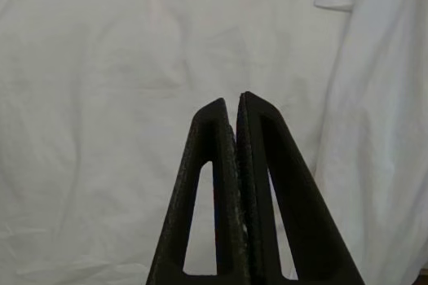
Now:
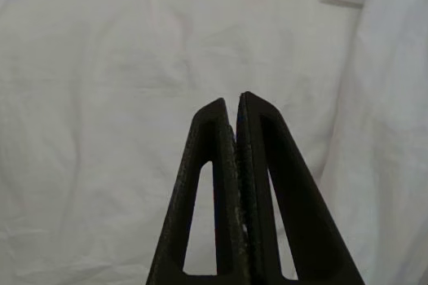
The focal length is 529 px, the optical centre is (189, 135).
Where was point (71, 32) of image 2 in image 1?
[71, 33]
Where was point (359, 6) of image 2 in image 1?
[348, 10]
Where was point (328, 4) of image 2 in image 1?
[321, 8]
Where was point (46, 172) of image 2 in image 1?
[47, 172]
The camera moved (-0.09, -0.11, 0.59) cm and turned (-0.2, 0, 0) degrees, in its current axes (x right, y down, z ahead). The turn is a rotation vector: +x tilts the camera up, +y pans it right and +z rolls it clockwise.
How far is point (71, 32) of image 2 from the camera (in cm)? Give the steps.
Match in image 1: (71, 33)
Lens distortion: small
With the camera's turn undone = (71, 33) rotated by (0.2, 0, 0) degrees = (71, 31)
Shift in y = 31 − 32 = -1 px, too small to triangulate
Depth ≈ 48.4 cm
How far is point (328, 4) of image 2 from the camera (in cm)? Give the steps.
Match in image 1: (321, 8)
Lens distortion: small
With the camera's turn undone = (321, 8) rotated by (0.2, 0, 0) degrees = (321, 6)
Shift in x = 321 − 328 = -7 px, too small to triangulate
Depth ≈ 48.4 cm
